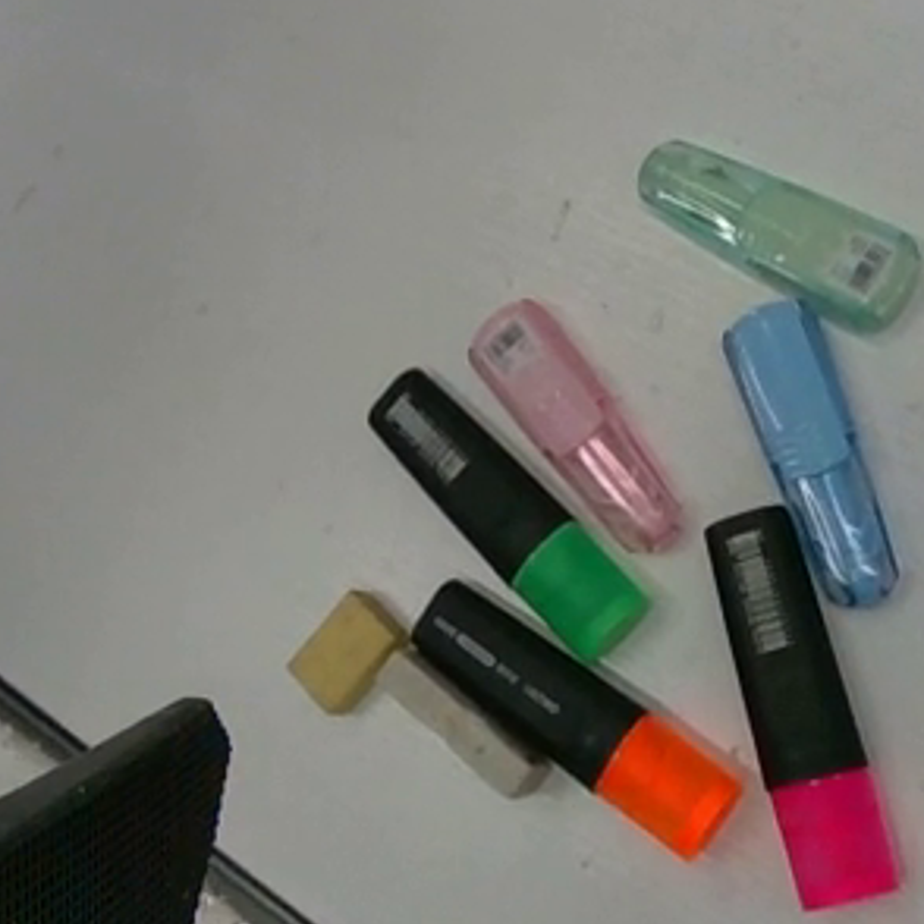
Width of the green highlighter at 479,482 please. Measure in cm.
around 2.5 centimetres
What's the distance to the green highlighter at 479,482 from the camera position? Measure in cm.
around 35.6 centimetres
Using depth, how far is the small tan eraser at 337,661 from the green highlighter at 479,482? Measure in cm.
around 6.9 centimetres
